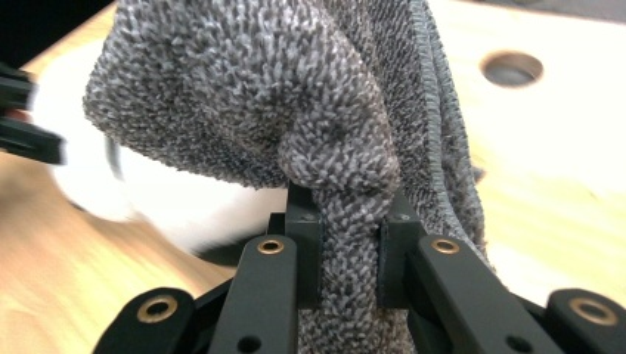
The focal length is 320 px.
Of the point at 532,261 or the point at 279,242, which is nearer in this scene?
the point at 279,242

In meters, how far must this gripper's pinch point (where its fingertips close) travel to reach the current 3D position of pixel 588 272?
0.176

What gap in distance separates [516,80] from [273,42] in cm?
28.6

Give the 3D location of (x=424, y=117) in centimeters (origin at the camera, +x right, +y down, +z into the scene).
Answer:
(3.9, -2.1, 11.2)

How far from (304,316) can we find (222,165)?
4.7cm

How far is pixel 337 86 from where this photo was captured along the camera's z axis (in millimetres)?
68

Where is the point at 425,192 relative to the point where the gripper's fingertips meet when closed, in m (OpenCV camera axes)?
(0.037, 0.000, 0.016)

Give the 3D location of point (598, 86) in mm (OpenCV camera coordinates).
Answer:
(227, -72, 253)

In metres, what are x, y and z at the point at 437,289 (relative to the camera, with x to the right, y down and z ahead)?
(0.024, 0.021, 0.060)

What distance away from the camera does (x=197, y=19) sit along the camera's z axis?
0.063 meters

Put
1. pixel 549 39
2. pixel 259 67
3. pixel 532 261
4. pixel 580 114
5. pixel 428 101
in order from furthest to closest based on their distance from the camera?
pixel 549 39 → pixel 580 114 → pixel 532 261 → pixel 428 101 → pixel 259 67

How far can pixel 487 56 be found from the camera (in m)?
0.292

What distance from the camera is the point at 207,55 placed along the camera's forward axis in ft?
0.212

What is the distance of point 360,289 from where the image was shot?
79 mm

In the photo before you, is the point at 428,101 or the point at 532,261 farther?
the point at 532,261

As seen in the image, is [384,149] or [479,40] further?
[479,40]

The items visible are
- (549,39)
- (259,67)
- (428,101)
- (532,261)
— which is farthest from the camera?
(549,39)

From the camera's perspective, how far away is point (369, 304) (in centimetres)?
8.0

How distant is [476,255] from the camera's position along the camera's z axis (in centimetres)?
6.8

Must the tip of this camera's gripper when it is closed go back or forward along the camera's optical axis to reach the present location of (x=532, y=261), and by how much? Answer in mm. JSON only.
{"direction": "forward", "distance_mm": 82}

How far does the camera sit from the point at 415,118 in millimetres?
114

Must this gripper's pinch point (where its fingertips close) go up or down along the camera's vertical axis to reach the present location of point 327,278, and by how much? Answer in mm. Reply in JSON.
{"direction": "down", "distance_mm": 19}

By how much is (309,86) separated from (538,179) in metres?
0.221

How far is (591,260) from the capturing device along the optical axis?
189 millimetres

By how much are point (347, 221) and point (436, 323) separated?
28 mm

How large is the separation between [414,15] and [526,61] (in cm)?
25.1

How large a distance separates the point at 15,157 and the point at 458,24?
48.5 centimetres
